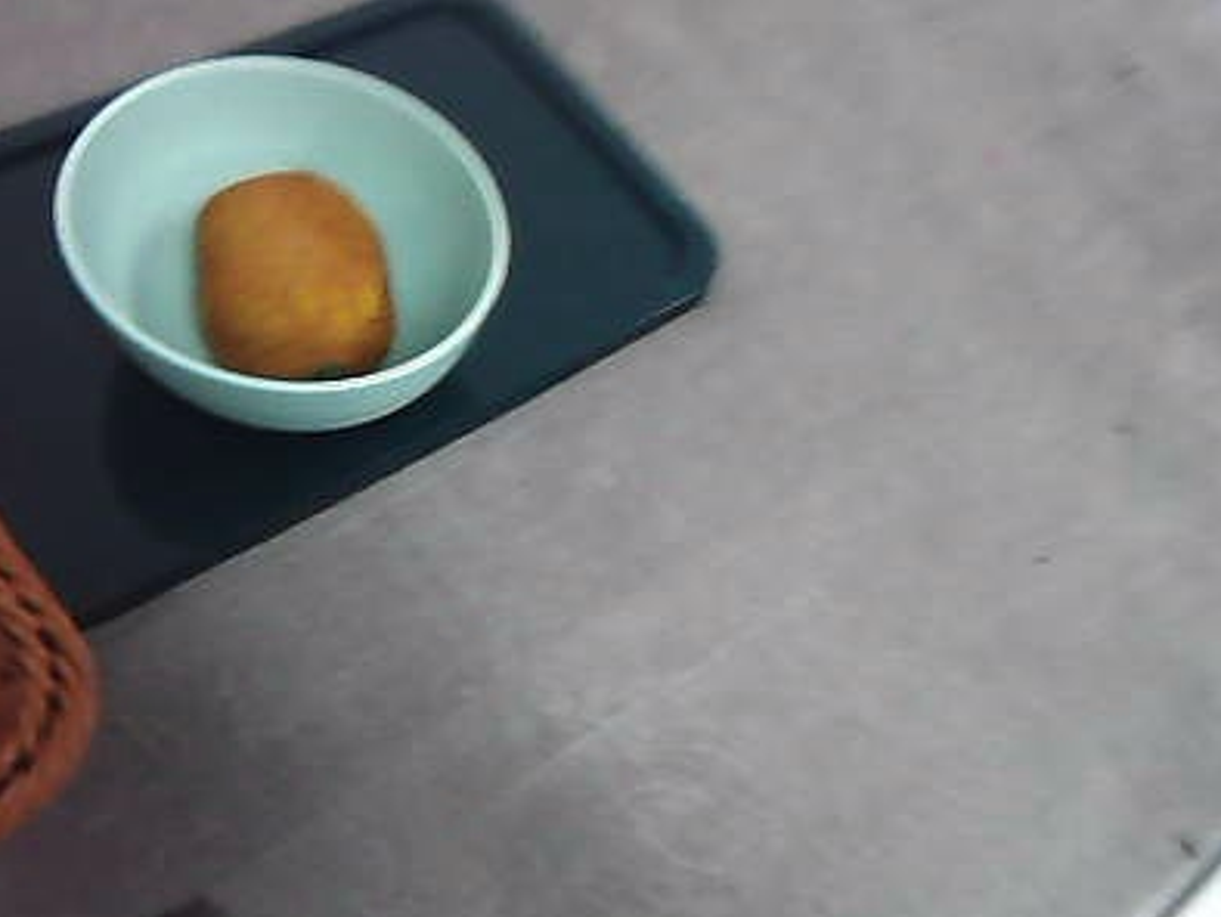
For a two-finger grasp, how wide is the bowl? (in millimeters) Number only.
125

